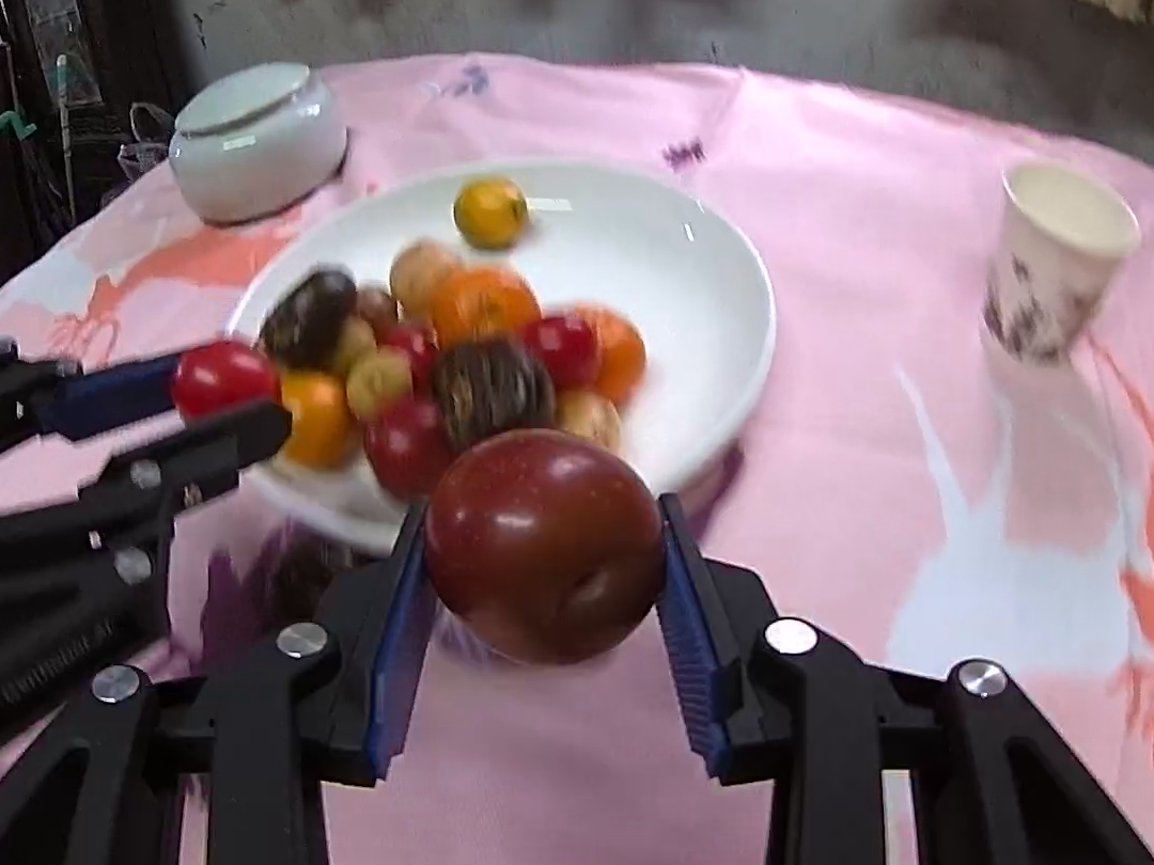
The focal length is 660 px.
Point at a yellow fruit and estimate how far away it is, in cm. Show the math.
Pixel: (489, 211)
Opposite edges: (454, 214), (528, 214)
Size in the image = 528 − 454 = 74 px
Physical size ≈ 4.0 cm
Depth = focal length × physical size / size in the image = 660 × 4.0 / 74 = 35.7 cm
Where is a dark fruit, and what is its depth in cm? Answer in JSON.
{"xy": [543, 530], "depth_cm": 9.1}
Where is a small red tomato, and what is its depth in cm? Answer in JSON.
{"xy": [216, 376], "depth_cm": 15.5}
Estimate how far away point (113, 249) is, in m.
0.427
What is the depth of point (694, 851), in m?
0.147
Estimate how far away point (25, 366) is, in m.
0.137
